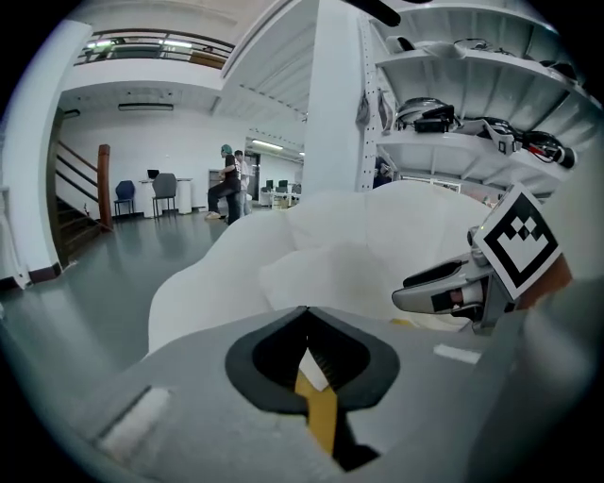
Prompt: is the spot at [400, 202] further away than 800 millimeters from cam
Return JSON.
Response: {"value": false}

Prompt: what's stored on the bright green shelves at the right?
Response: shelves are white, not green; they hold assorted gear

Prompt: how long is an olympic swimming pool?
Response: 50 metres

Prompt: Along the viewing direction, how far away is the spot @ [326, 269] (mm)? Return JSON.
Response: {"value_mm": 248}

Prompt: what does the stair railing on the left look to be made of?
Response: It looks like it's made of brown wood.

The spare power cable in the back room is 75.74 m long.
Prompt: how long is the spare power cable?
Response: The spare power cable is 75.74 m long.

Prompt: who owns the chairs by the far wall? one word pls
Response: Unknown

